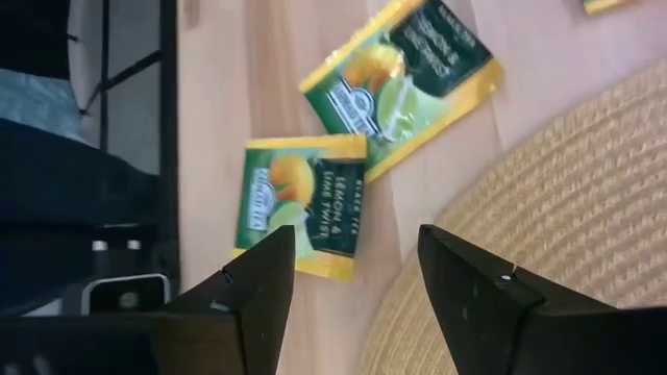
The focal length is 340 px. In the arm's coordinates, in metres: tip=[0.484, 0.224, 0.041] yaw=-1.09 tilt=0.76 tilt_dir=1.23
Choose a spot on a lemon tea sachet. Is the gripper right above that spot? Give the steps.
Lemon tea sachet: pixel (300, 206)
Where the gripper would land: (406, 244)
Error right in the image: about -0.051 m
Error up in the image: about 0.017 m
Image right, in the arm's axes = (cos(yaw), sin(yaw)) = (cos(-1.09), sin(-1.09)) = (0.462, -0.887)
Image up, in the arm's axes = (-sin(yaw), cos(yaw)) = (0.887, 0.462)
Move = error right * image right + error up * image up = -0.051 * (0.462, -0.887) + 0.017 * (0.887, 0.462) = (-0.008, 0.053) m
Target = tip + move = (0.484, 0.224) + (-0.008, 0.053) = (0.476, 0.277) m
Distance to move = sqrt((-0.008)^2 + 0.053^2) = 0.054 m
Lined up (within 0.02 m)? 0.054 >= 0.02, so no
